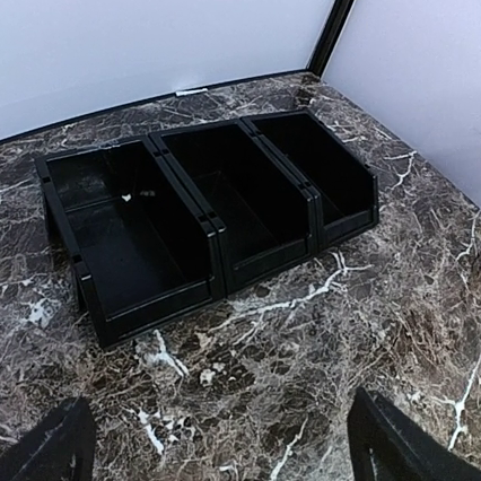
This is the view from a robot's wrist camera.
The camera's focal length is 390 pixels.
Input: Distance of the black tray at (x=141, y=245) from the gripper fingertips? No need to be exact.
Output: I estimate 31 cm.
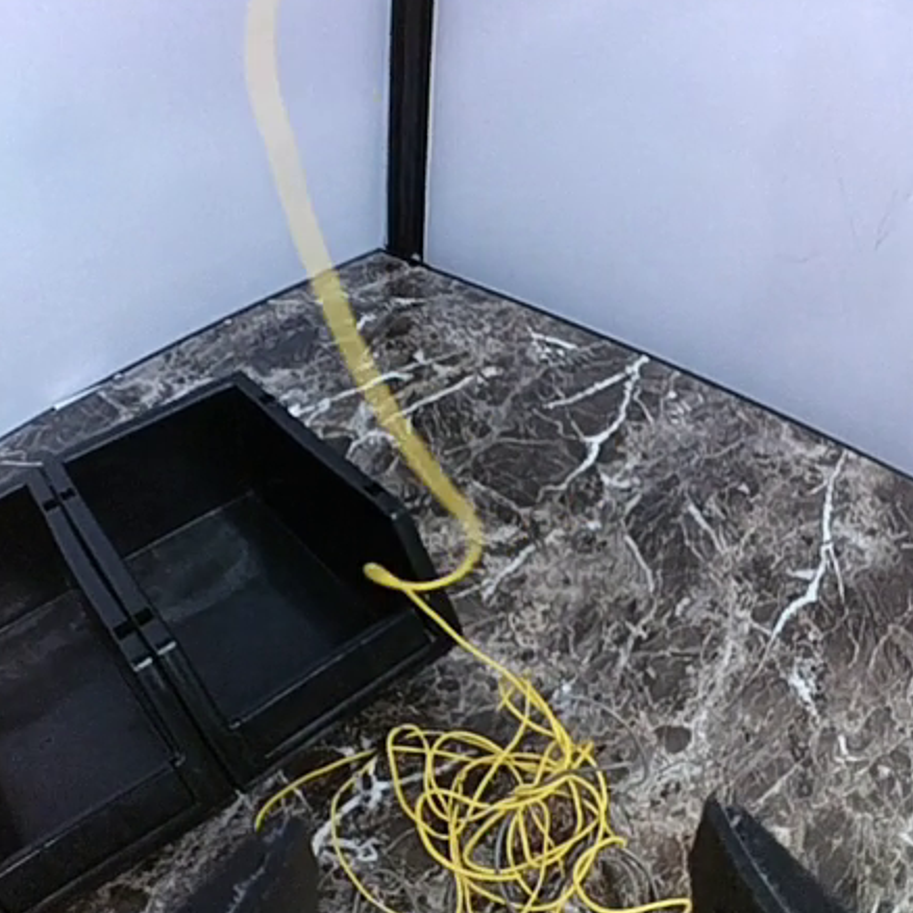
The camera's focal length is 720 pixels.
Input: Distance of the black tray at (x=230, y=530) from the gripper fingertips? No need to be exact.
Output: I estimate 33 cm.
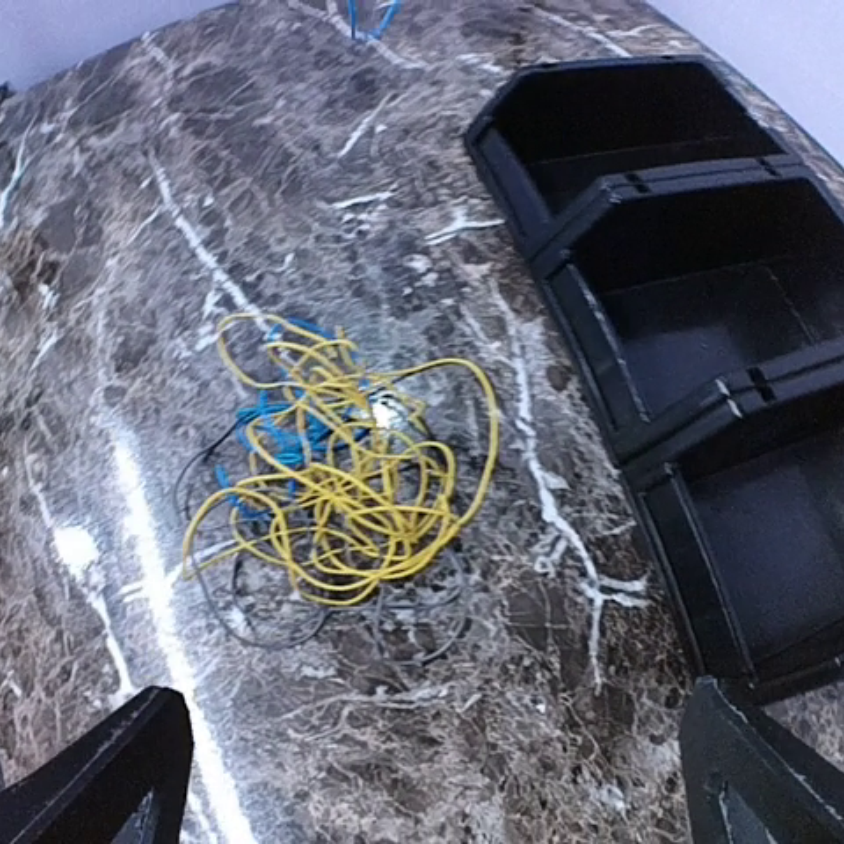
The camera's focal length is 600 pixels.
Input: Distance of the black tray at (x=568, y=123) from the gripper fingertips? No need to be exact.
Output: I estimate 38 cm.
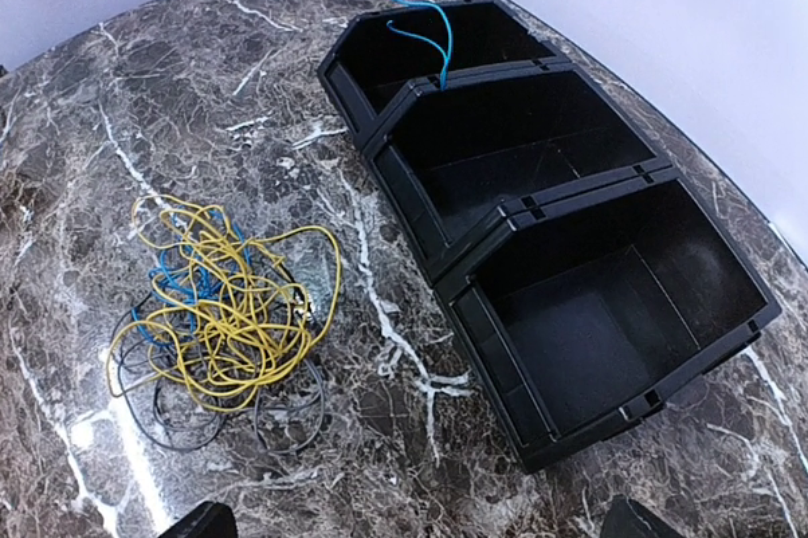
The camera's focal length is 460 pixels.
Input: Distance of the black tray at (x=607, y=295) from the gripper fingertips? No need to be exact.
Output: I estimate 26 cm.
